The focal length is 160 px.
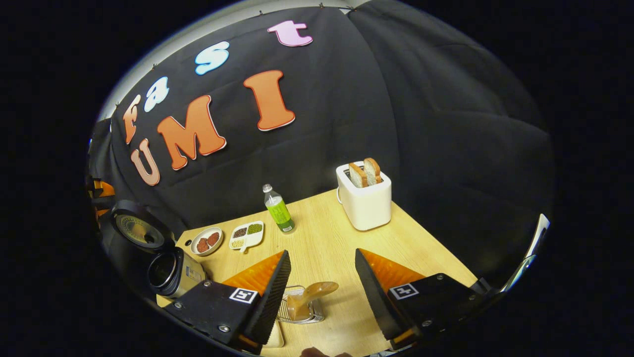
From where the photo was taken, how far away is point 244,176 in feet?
2.189

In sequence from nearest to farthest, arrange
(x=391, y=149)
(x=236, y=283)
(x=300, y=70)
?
(x=236, y=283)
(x=300, y=70)
(x=391, y=149)

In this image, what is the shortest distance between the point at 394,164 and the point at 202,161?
97.3 centimetres

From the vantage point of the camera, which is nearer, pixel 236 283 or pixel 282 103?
pixel 236 283

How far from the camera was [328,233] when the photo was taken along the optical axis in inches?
18.79

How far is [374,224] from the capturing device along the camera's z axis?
416mm

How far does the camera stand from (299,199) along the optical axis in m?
0.772

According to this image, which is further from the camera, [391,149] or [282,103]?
[391,149]

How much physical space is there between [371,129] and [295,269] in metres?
0.714

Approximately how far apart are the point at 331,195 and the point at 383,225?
30.9 centimetres

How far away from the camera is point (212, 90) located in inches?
18.08

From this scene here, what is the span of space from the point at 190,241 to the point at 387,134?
1217mm

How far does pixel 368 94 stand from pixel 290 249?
0.787 metres

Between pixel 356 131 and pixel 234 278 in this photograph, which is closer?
pixel 234 278

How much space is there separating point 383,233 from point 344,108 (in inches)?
22.91

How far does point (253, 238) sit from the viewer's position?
0.522 metres

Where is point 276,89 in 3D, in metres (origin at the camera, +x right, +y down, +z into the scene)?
(-0.175, -0.440, 0.537)

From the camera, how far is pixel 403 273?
8.4cm

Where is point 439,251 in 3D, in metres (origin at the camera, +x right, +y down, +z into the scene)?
(0.301, 0.194, 0.268)

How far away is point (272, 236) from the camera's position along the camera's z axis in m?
0.535

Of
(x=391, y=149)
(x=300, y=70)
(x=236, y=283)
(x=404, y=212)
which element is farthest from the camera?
(x=391, y=149)

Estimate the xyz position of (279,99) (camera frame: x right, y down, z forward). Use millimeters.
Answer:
(-160, -390, 562)

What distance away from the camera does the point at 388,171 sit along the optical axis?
79.7cm
